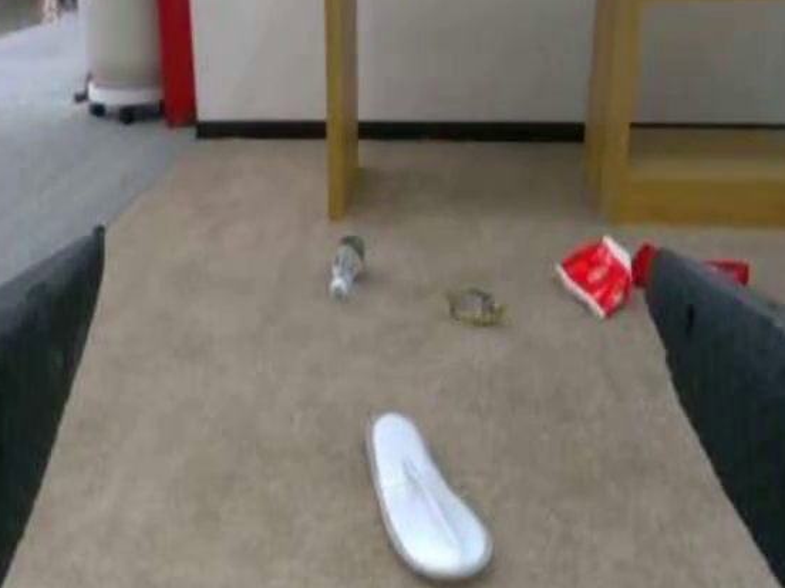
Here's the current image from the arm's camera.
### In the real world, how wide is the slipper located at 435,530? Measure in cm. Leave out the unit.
8.7

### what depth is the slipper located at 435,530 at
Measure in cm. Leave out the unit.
77.4

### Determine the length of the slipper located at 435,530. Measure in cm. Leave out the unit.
21.1

